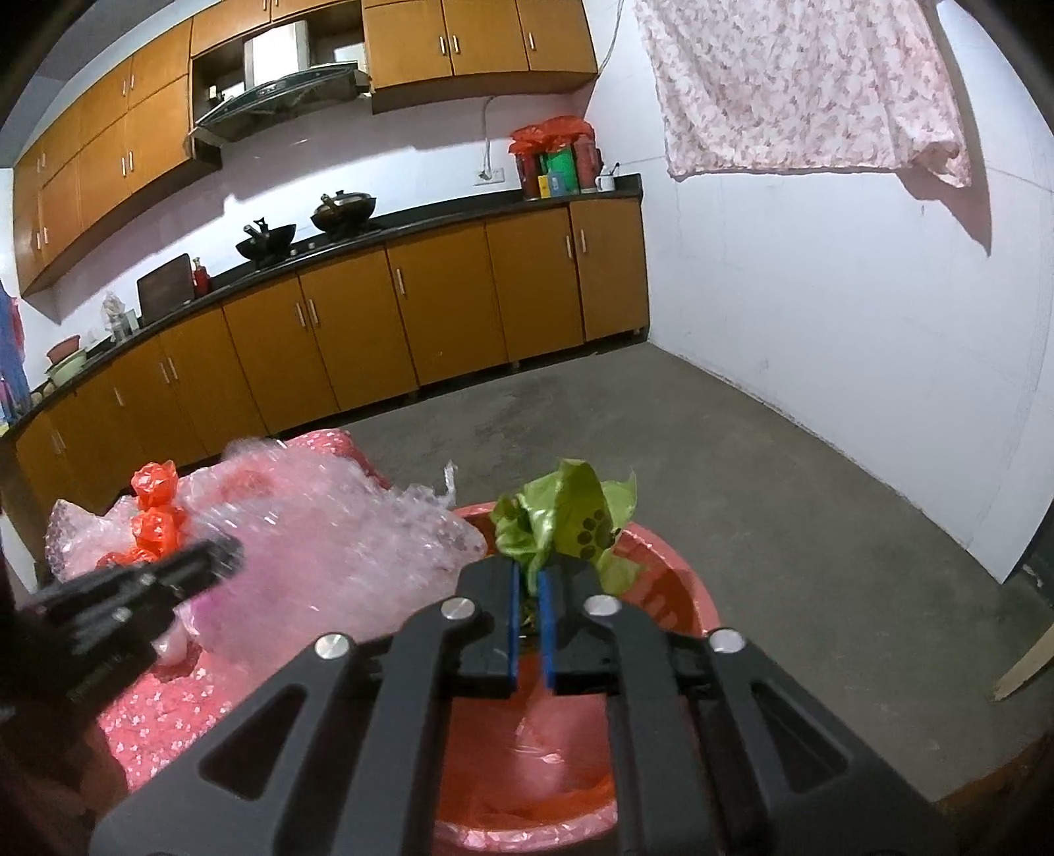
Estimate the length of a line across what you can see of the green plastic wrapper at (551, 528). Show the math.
Real span ≈ 3.9 cm
Endpoints: (495, 531), (625, 525)
Span in the image = √((625 − 495)² + (531 − 525)²) = 130 px
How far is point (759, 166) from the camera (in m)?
0.900
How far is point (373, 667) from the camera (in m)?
0.066
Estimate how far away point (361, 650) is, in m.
0.067
